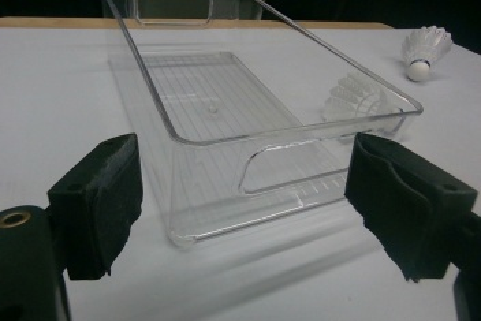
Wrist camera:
**Question:** Before I go further, how long is the white plastic shuttlecock seen at [428, 43]? [cm]
**Answer:** 8.4 centimeters

